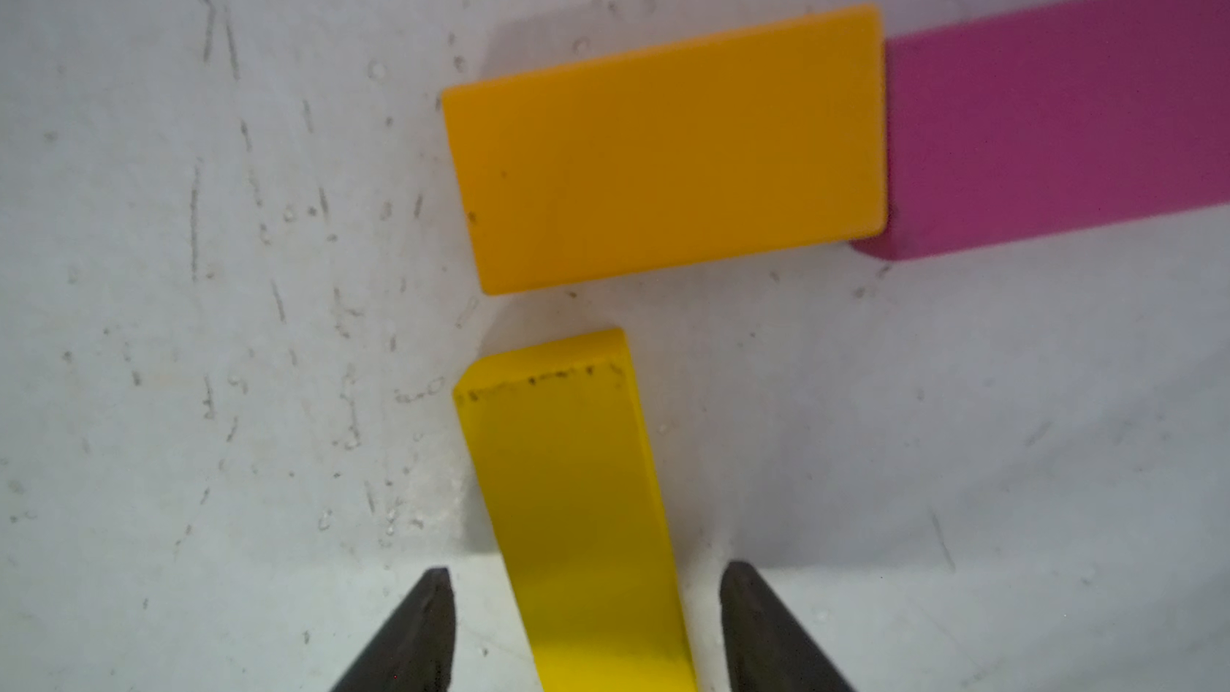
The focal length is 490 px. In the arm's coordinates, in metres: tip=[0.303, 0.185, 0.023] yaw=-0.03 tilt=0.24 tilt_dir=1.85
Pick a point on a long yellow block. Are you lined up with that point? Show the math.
Long yellow block: at (574, 529)
Spot straight below the gripper: (586, 594)
Gap right in the image ≈ -0.003 m
Gap up in the image ≈ 0.017 m
Image right, in the arm's axes = (cos(yaw), sin(yaw)) = (cos(-0.03), sin(-0.03)) = (1.000, -0.030)
Image up, in the arm's axes = (-sin(yaw), cos(yaw)) = (0.030, 1.000)
Move = gap right * image right + gap up * image up = -0.003 * (1.000, -0.030) + 0.017 * (0.030, 1.000) = (-0.002, 0.017) m
Goal = tip + move = (0.303, 0.185) + (-0.002, 0.017) = (0.301, 0.202) m
Distance to move = sqrt((-0.002)^2 + 0.017^2) = 0.017 m
Lined up (within 0.02 m)? 0.017 < 0.02, so yes
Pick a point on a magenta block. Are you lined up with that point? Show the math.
Magenta block: at (1091, 102)
Spot straight below the gripper: (586, 594)
Gap right in the image ≈ 0.067 m
Gap up in the image ≈ 0.082 m
Image right, in the arm's axes = (cos(yaw), sin(yaw)) = (cos(-0.03), sin(-0.03)) = (1.000, -0.030)
Image up, in the arm's axes = (-sin(yaw), cos(yaw)) = (0.030, 1.000)
Move = gap right * image right + gap up * image up = 0.067 * (1.000, -0.030) + 0.082 * (0.030, 1.000) = (0.069, 0.080) m
Goal = tip + move = (0.303, 0.185) + (0.069, 0.080) = (0.372, 0.265) m
Distance to move = sqrt(0.069^2 + 0.080^2) = 0.106 m
Lined up (within 0.02 m)? 0.106 >= 0.02, so no
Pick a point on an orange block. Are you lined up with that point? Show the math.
Orange block: at (665, 148)
Spot straight below the gripper: (586, 594)
Gap right in the image ≈ 0.011 m
Gap up in the image ≈ 0.076 m
Image right, in the arm's axes = (cos(yaw), sin(yaw)) = (cos(-0.03), sin(-0.03)) = (1.000, -0.030)
Image up, in the arm's axes = (-sin(yaw), cos(yaw)) = (0.030, 1.000)
Move = gap right * image right + gap up * image up = 0.011 * (1.000, -0.030) + 0.076 * (0.030, 1.000) = (0.013, 0.076) m
Goal = tip + move = (0.303, 0.185) + (0.013, 0.076) = (0.316, 0.261) m
Distance to move = sqrt(0.013^2 + 0.076^2) = 0.077 m
Lined up (within 0.02 m)? 0.077 >= 0.02, so no
